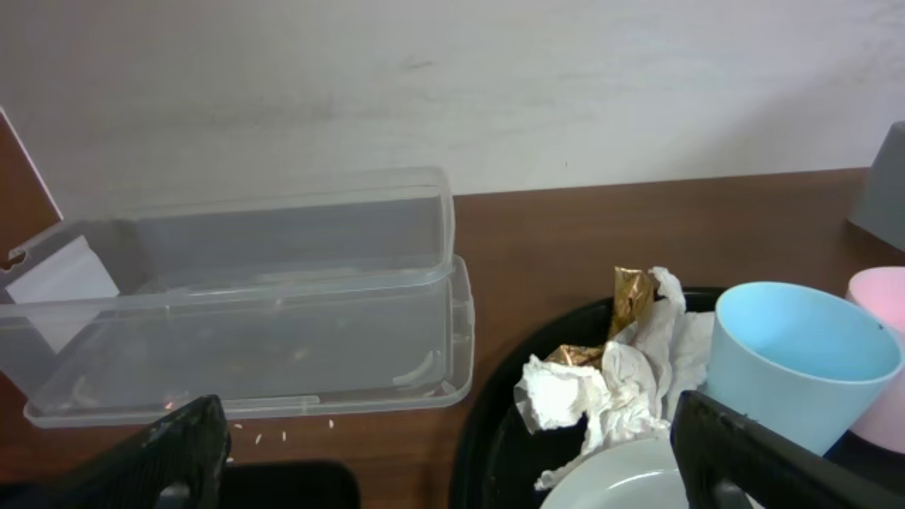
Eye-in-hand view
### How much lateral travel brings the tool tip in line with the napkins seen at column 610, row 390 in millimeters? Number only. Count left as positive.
-93

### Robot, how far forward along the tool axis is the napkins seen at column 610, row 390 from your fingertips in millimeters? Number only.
137

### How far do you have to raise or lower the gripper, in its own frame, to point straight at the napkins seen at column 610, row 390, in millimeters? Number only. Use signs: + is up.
-118

